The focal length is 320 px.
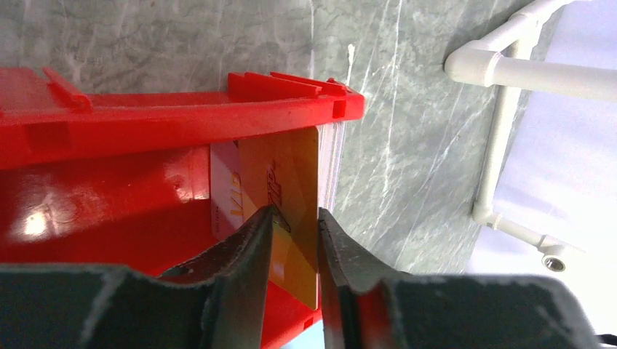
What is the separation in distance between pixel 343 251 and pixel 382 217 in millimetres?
279

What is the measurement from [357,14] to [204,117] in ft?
0.583

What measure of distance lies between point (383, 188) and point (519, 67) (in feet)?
0.550

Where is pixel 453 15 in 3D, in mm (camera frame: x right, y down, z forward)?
(147, -162, 313)

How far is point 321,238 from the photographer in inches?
4.32

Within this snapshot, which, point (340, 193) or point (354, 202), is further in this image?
point (354, 202)

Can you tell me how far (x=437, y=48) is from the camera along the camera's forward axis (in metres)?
0.314

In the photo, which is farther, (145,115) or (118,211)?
(118,211)

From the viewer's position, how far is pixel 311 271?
137 millimetres

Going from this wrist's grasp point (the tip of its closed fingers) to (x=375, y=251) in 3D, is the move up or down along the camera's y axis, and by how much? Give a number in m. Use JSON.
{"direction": "down", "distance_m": 0.073}

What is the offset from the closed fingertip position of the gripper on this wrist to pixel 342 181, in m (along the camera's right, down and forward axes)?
(0.037, -0.013, 0.130)

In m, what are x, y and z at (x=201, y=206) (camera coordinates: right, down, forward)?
(-0.062, 0.017, 0.184)

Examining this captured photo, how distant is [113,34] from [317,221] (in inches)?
4.49

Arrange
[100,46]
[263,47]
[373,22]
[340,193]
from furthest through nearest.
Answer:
[340,193], [373,22], [263,47], [100,46]

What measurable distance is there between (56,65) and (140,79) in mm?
30

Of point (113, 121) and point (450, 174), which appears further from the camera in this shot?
point (450, 174)

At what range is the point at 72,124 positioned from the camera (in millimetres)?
66

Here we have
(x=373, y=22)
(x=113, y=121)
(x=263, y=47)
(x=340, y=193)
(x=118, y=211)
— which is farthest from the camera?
(x=340, y=193)

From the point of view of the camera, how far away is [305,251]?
138mm

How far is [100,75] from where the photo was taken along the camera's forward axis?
130mm

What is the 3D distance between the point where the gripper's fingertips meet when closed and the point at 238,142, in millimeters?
45

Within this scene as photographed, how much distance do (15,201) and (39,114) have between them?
8.8 cm

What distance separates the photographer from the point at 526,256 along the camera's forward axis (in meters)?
0.747

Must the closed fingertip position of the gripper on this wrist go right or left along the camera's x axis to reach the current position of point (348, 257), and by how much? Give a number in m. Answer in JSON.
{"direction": "right", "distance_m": 0.017}

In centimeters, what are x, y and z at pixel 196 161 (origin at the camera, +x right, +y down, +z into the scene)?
(-6.1, -0.8, 17.2)

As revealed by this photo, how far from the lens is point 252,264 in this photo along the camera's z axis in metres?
0.092

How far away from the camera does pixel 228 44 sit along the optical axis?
0.164m
